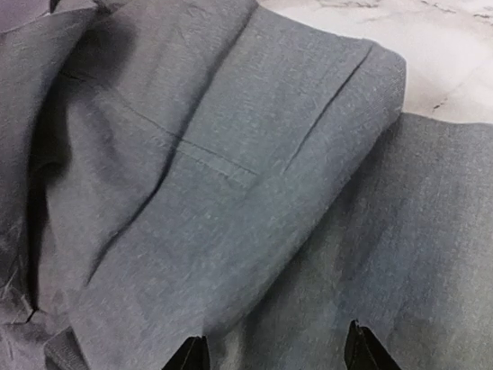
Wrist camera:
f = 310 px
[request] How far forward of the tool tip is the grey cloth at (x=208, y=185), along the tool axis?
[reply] About 2.8 inches.
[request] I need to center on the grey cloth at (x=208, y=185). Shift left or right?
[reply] The answer is left.
